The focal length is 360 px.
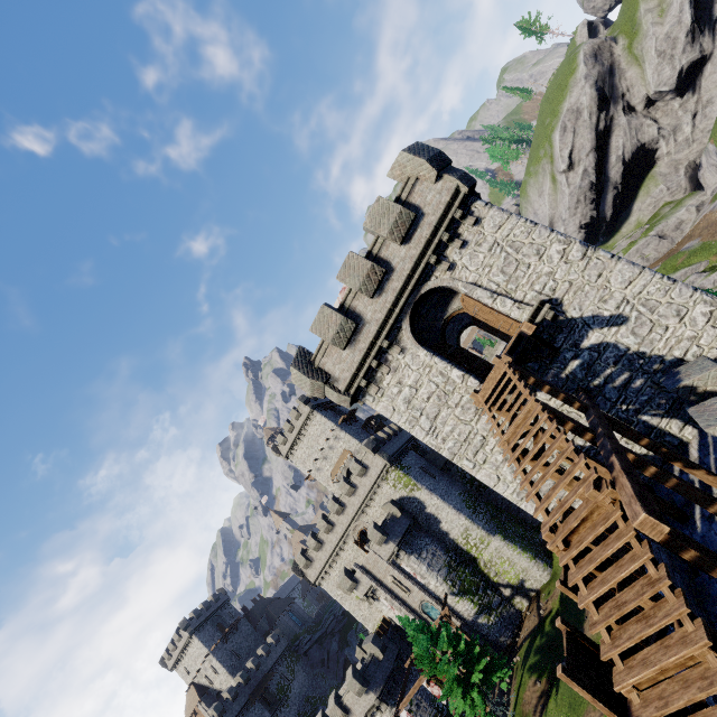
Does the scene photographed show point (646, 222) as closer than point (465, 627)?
No

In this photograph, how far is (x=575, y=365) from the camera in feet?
43.5

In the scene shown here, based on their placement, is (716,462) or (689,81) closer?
(716,462)

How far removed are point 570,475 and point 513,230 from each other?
10.0 metres

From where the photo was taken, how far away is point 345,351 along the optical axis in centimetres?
1599

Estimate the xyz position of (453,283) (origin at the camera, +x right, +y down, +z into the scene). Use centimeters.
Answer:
(389, -306, 1472)

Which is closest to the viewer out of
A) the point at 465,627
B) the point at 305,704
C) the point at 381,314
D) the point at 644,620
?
the point at 644,620

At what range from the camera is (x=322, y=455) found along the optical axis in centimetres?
5875

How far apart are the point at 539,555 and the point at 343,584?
2150 cm

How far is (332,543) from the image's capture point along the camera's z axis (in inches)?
1805

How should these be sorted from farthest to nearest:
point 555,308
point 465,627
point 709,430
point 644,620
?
point 465,627 → point 555,308 → point 709,430 → point 644,620

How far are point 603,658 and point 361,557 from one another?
4400cm

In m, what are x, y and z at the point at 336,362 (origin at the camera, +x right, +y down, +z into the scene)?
(-0.98, 0.18, 16.14)

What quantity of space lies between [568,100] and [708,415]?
229 feet

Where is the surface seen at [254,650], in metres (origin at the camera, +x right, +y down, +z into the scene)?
(-20.65, 58.15, 71.44)

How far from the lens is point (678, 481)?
27.2 feet

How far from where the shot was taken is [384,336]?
15.4 metres

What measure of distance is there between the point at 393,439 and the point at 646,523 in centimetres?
4492

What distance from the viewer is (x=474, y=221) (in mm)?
14312

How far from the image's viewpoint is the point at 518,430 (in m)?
9.78

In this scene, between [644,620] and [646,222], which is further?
[646,222]

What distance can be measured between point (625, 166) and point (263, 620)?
10803 cm

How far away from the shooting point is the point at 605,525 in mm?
6480
